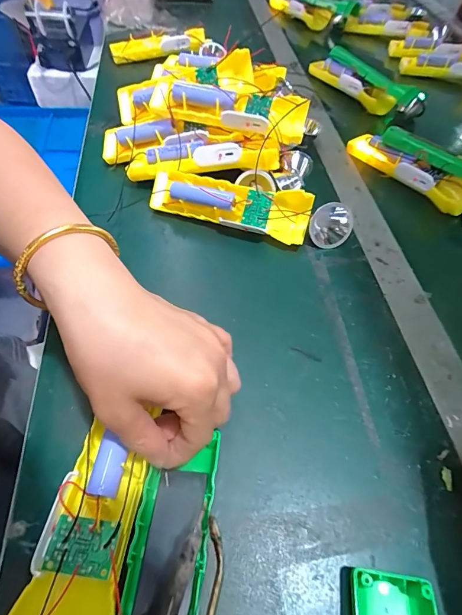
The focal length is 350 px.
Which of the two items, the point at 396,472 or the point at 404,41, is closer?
the point at 396,472

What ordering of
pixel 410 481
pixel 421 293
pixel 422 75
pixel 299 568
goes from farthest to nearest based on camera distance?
pixel 422 75
pixel 421 293
pixel 410 481
pixel 299 568

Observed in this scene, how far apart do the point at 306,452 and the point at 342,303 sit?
14.1 centimetres

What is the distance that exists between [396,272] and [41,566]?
0.357m

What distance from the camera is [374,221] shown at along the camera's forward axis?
1.288ft

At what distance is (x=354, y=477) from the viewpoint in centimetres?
23.4

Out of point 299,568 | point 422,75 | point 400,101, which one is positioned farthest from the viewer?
point 422,75

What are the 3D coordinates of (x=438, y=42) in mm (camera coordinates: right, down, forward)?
(386, -494, 669)

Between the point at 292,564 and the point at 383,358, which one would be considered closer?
the point at 292,564

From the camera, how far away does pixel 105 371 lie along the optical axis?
0.167 metres

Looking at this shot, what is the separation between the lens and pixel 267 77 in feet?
1.389

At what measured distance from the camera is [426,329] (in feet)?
1.002

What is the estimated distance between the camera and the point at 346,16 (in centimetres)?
71.0

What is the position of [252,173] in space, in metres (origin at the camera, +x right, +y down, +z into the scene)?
(0.022, -0.138, 0.364)

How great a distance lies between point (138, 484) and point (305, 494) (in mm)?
109

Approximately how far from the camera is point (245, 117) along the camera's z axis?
353 mm

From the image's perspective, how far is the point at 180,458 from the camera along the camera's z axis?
20.9 cm

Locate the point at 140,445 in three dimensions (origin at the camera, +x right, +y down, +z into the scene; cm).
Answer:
(-5.1, 7.8, 19.3)

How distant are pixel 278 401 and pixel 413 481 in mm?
105

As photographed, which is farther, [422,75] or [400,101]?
[422,75]

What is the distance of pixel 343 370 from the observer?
28.0cm

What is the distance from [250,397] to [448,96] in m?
0.741

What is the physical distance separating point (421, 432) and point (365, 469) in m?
0.054
